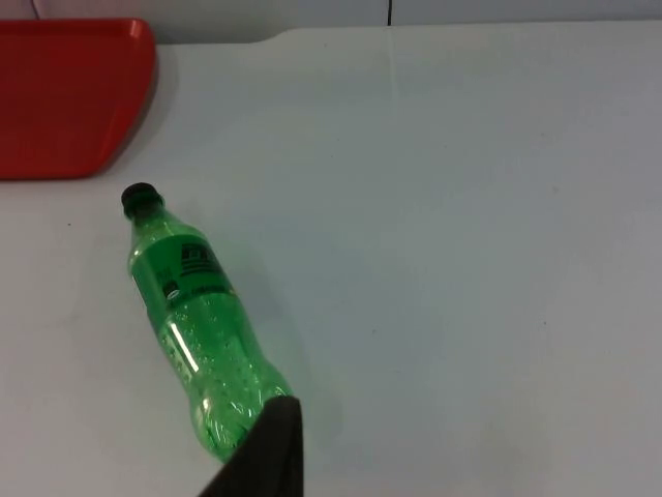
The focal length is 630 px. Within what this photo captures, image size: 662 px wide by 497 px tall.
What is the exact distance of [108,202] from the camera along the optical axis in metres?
0.55

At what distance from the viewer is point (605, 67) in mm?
663

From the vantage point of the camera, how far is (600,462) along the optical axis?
397 mm

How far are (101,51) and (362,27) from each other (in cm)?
28.8

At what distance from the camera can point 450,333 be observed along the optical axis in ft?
1.50

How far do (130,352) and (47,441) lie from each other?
78 millimetres

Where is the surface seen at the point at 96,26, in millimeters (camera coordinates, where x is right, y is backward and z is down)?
(-257, -703, -265)

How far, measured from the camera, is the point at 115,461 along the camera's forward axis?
40.3 cm

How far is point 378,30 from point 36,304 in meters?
0.47

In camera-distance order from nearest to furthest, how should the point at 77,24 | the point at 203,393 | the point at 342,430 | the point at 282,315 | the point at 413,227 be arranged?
1. the point at 203,393
2. the point at 342,430
3. the point at 282,315
4. the point at 413,227
5. the point at 77,24

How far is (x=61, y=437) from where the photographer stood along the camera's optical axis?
41.4cm

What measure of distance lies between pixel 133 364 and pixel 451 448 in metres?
0.23

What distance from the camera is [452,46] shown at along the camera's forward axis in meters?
0.69

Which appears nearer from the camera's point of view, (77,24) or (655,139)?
(655,139)

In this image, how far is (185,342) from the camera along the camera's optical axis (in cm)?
39.5

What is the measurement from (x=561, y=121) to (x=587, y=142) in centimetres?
3.5

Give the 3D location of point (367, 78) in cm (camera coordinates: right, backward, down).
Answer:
(3.9, -65.9, -19.6)

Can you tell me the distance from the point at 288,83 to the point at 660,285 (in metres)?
0.40

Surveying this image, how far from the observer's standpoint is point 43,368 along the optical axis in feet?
1.47

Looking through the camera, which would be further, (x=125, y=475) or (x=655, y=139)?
(x=655, y=139)

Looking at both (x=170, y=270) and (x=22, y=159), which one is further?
(x=22, y=159)

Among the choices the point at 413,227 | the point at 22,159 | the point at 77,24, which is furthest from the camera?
the point at 77,24

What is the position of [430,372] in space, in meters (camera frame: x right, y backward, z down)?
(0.070, -0.438, 0.073)
